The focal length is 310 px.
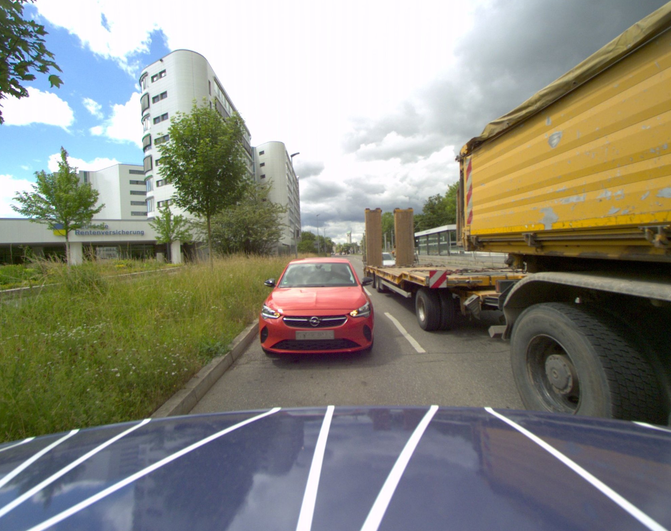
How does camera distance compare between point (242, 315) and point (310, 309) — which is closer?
point (310, 309)

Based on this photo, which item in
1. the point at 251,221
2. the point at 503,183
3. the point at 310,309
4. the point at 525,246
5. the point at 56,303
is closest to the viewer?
the point at 525,246

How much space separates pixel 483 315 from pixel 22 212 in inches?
793

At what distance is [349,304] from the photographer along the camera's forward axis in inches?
181

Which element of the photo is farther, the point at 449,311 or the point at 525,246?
the point at 449,311

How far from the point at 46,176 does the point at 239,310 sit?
15.6 m

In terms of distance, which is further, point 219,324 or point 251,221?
point 251,221

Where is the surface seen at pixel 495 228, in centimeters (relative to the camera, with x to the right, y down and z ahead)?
(149, -35, 286)

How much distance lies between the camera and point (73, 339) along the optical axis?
487cm

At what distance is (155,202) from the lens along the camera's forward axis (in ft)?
156

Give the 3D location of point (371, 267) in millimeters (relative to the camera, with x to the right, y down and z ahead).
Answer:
(1702, 66, 14543)

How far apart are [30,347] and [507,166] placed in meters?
6.70

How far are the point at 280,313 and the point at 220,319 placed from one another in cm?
192

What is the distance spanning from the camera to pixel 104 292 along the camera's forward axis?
20.7 feet

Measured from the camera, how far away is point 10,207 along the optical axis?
565 inches

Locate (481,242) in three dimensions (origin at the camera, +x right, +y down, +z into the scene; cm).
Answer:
(151, -24, 318)

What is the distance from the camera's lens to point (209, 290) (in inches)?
288

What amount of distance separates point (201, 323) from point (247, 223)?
556 inches

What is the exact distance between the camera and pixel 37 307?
20.4 feet

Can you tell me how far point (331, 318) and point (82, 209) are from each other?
1884 centimetres

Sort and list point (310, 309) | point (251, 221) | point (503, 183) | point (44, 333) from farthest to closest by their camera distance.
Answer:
point (251, 221), point (44, 333), point (310, 309), point (503, 183)

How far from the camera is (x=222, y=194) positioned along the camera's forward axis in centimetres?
1121

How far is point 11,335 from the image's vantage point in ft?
15.7
